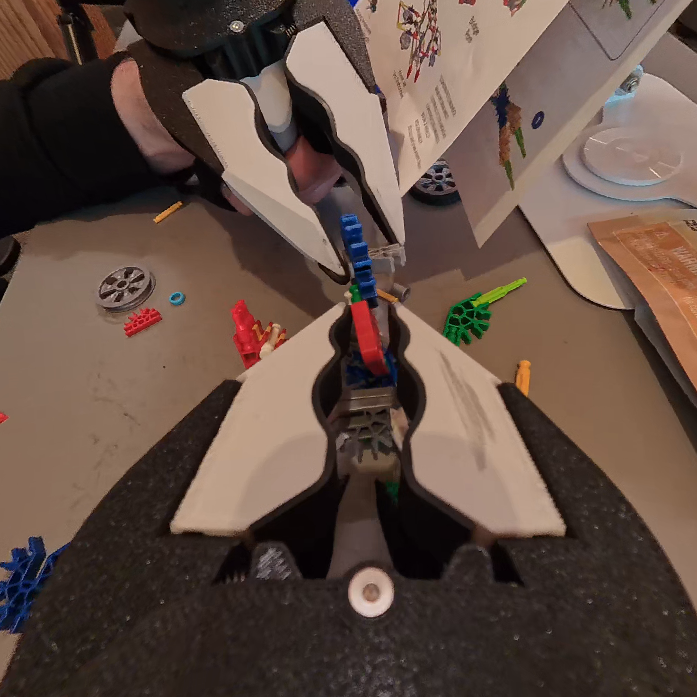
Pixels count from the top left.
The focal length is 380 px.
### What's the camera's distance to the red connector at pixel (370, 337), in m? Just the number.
0.127

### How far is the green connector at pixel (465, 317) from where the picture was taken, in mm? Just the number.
210

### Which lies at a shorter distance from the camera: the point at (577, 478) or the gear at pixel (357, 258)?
point at (577, 478)

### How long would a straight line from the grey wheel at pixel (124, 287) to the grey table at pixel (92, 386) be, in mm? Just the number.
70

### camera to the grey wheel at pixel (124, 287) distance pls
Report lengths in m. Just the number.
0.267

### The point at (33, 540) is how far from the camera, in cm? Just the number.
18.8

